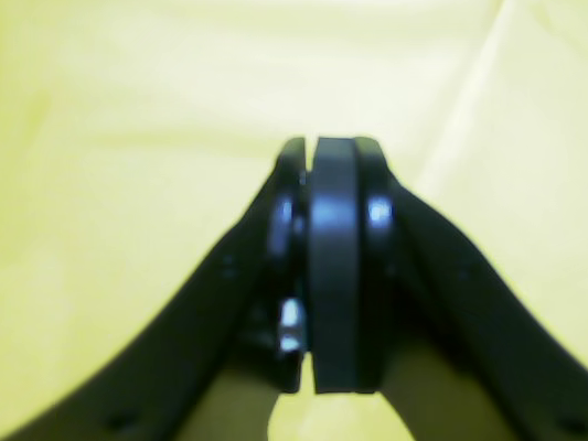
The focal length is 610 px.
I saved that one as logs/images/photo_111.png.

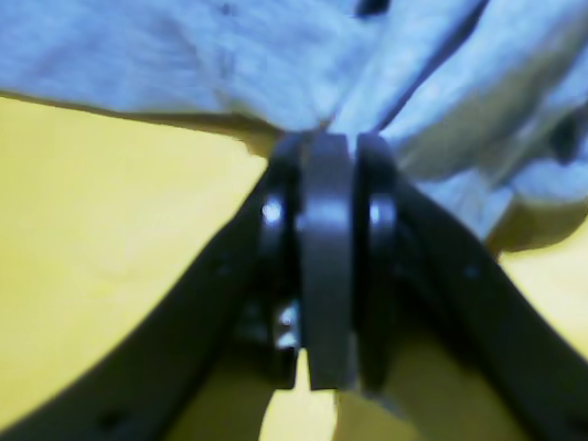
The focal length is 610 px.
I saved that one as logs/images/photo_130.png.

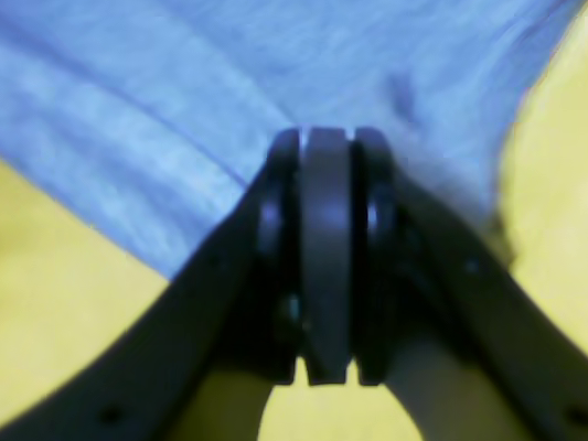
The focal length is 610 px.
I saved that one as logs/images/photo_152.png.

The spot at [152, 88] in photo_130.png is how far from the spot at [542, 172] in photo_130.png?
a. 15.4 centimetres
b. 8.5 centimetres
a.
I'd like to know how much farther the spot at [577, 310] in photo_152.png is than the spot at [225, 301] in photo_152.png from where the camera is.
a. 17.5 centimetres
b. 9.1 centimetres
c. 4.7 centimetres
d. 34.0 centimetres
a.
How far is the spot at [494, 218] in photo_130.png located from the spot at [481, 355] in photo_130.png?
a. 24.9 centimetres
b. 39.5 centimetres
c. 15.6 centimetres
c.
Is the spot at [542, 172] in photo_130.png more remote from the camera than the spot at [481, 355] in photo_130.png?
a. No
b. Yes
b.
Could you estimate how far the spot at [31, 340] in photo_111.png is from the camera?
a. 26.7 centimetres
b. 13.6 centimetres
a.
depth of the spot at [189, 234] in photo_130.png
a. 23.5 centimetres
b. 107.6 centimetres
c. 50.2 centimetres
a.
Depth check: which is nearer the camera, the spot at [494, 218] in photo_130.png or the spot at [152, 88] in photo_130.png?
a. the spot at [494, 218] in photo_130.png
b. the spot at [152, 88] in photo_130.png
a.
